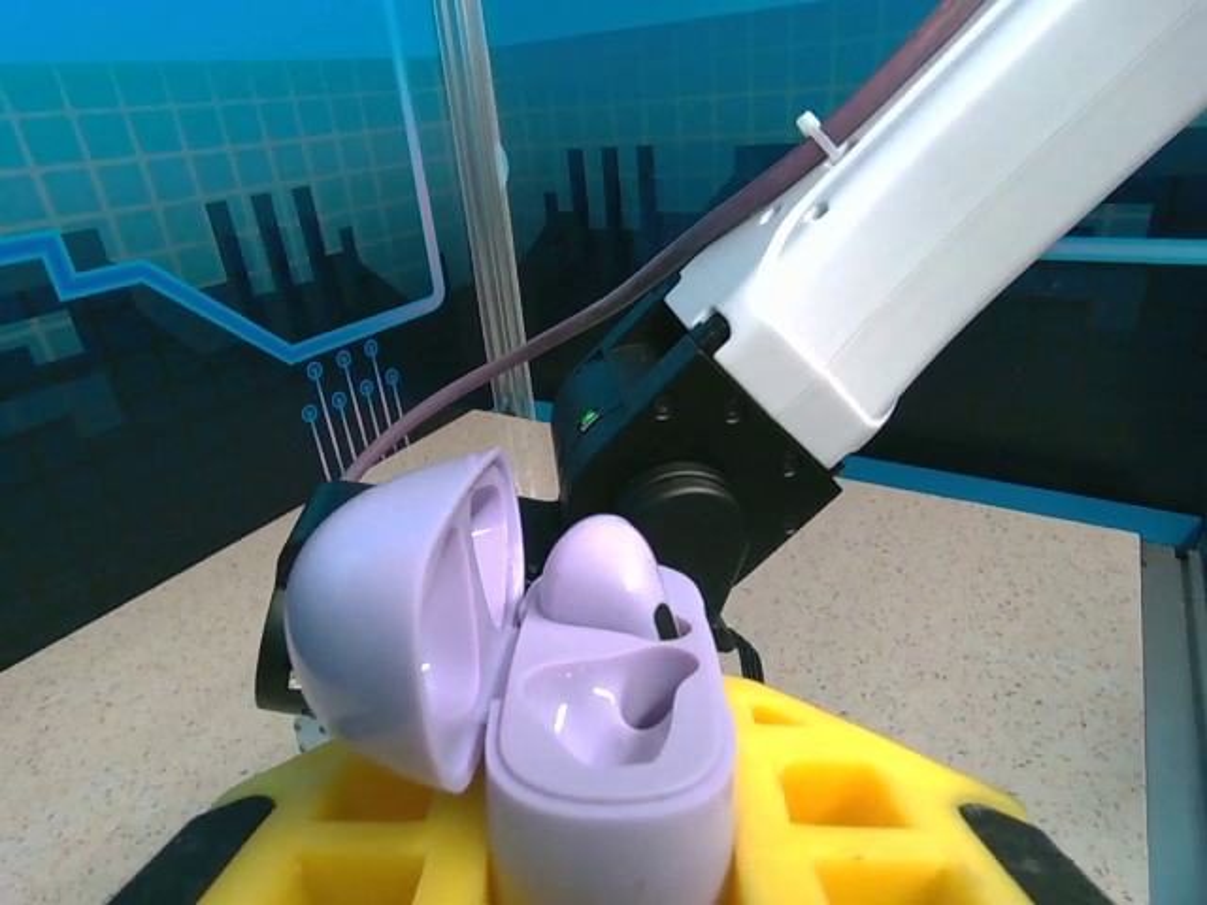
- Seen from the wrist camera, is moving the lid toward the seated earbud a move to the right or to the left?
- right
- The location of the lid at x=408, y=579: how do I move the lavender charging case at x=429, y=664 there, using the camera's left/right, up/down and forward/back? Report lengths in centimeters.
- left 0.1cm, up 0.7cm, back 0.1cm
